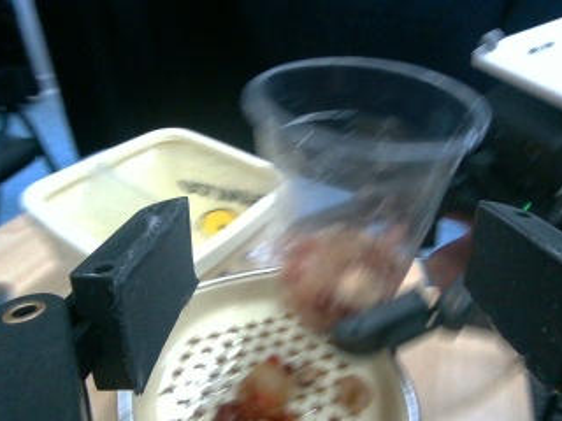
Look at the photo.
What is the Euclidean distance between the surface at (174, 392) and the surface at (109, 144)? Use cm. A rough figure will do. They're about 145 centimeters apart.
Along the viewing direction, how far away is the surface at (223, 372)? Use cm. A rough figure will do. It's about 23 centimeters away.
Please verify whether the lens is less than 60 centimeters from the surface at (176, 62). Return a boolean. False
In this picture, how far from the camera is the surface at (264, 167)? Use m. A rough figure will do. 0.34 meters.
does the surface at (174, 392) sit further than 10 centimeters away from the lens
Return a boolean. True
